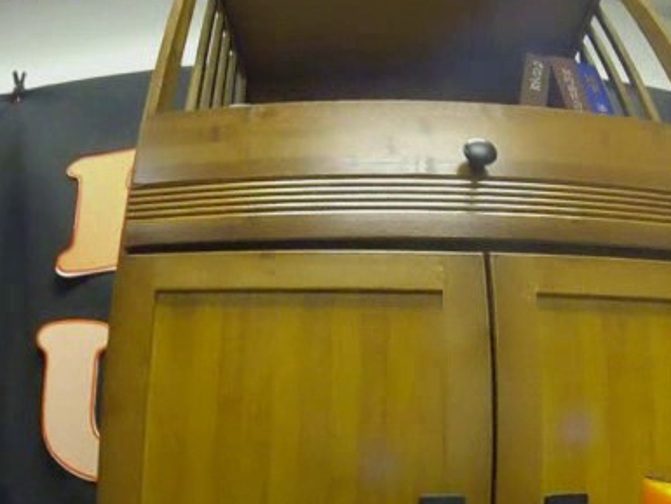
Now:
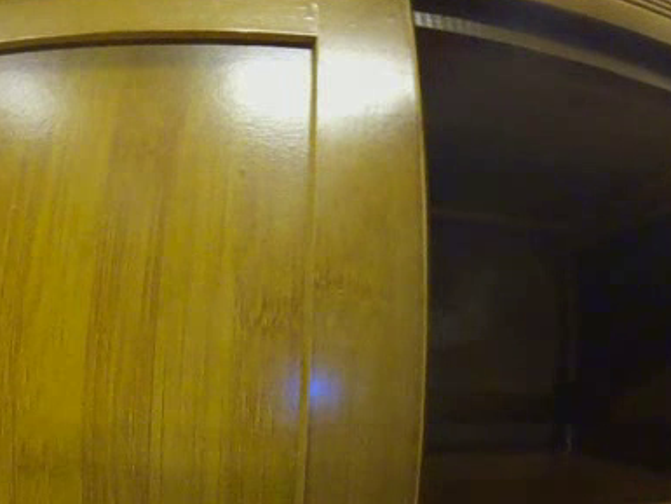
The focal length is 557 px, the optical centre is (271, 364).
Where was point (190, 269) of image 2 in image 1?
[369, 422]
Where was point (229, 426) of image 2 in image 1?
[386, 489]
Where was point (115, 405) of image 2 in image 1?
[337, 480]
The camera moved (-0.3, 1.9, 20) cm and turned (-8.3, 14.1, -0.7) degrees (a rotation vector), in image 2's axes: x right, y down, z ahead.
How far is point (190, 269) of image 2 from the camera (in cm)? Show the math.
Match in image 1: (369, 422)
Lens distortion: too large to triangulate
Depth ≈ 14.6 cm
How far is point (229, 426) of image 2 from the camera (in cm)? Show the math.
Match in image 1: (386, 489)
Lens distortion: too large to triangulate
Depth ≈ 14.4 cm
